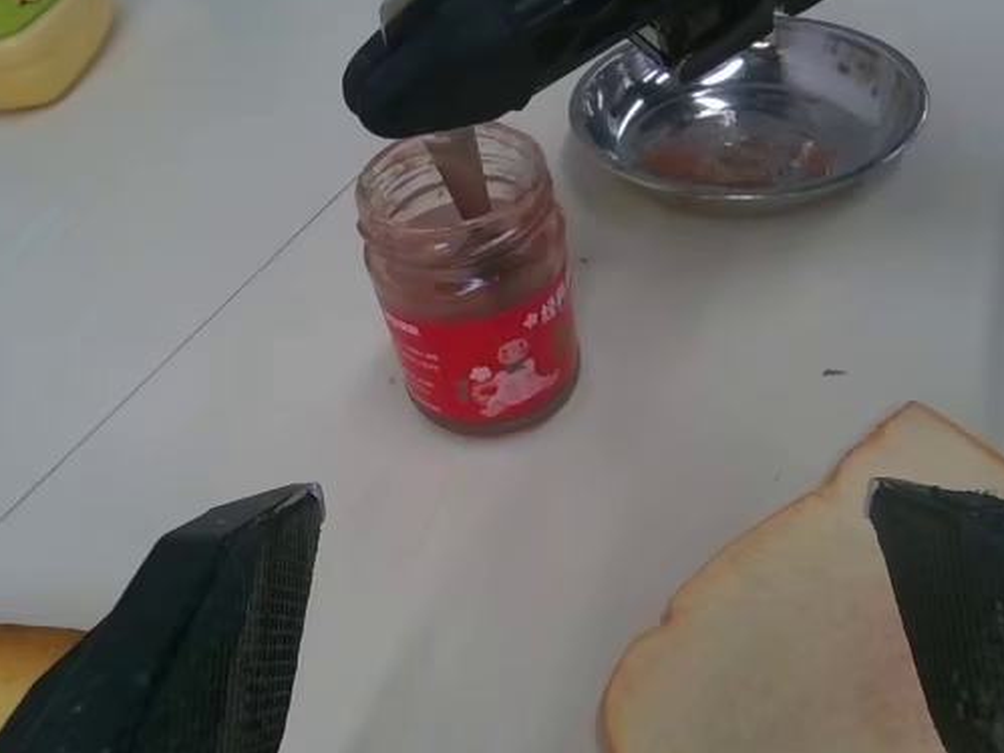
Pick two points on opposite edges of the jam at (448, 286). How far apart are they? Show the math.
True size ≈ 5.2 cm
Edge pixels: (379, 301), (566, 263)
Size in the image = √((566 − 379)² + (301 − 263)²) = 191 px
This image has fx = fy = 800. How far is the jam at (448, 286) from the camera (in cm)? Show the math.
Depth = focal length × true size ÷ size in the image = 800 × 5.2 ÷ 191 = 21.8 cm
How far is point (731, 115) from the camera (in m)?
0.35
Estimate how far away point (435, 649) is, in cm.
20.9
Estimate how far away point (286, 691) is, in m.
0.09
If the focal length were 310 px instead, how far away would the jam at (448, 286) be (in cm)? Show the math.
Depth = focal length × true size ÷ size in the image = 310 × 5.2 ÷ 191 = 8.4 cm
